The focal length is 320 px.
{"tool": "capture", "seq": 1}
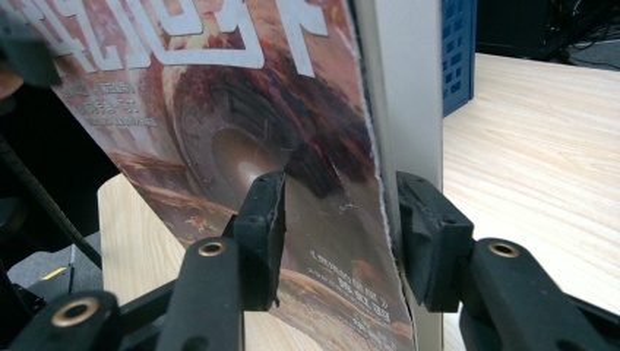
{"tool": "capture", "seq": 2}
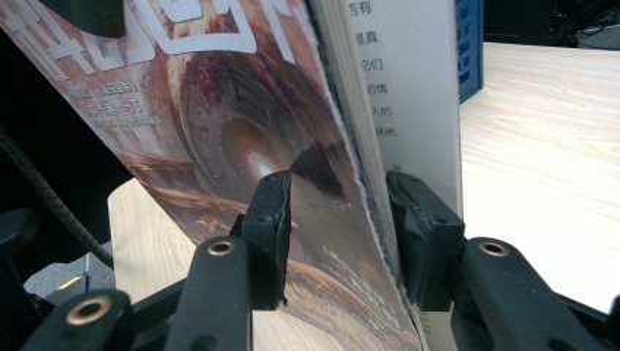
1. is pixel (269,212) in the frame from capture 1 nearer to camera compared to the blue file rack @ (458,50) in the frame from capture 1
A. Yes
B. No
A
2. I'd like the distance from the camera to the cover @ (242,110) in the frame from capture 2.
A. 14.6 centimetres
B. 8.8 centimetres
B
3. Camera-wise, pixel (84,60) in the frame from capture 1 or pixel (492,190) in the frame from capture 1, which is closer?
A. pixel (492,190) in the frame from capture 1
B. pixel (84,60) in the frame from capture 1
B
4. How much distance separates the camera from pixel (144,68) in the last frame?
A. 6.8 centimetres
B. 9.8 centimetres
B
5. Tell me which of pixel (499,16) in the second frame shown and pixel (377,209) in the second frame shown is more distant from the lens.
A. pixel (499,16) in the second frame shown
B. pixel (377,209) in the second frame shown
A
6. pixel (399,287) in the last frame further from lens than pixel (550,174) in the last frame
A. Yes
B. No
B
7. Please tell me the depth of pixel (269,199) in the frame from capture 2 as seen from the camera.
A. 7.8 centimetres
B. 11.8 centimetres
A
